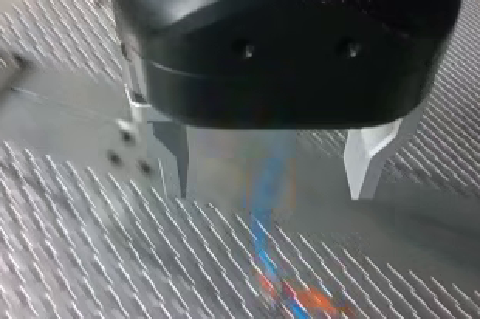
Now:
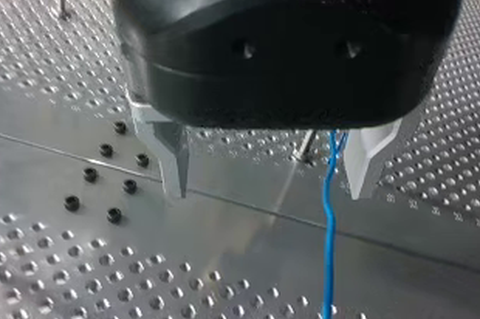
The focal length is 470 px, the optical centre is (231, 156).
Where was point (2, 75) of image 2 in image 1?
[51, 52]
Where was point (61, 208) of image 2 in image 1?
[100, 154]
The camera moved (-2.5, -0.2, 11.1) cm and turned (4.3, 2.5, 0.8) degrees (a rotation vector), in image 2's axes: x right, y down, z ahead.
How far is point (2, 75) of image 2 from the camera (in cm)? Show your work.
Match in image 1: (51, 52)
Lens distortion: small
Without the rotation = (51, 52) rotated by (-4.3, -2.5, -0.8) degrees = (28, 90)
Disparity in x = 28 - 2 = 26 px
Pixels from centre = 28 - 231 = -203 px
Depth = (focal length · move right - pixels from centre · move ahead) / disparity = (470 · (-2.5) - (-203) · 11.1) / 26 = (-1175 - (-2253.3)) / 26 = 1078.3 / 26 = 41.5 cm
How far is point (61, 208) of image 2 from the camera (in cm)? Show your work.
Match in image 1: (100, 154)
Lens distortion: small
Without the rotation = (100, 154) rotated by (-4.3, -2.5, -0.8) degrees = (77, 192)
Disparity in x = 77 - 61 = 16 px
Pixels from centre = 77 - 231 = -154 px
Depth = (focal length · move right - pixels from centre · move ahead) / disparity = (470 · (-2.5) - (-154) · 11.1) / 16 = (-1175 - (-1709.4)) / 16 = 534.4 / 16 = 33.4 cm
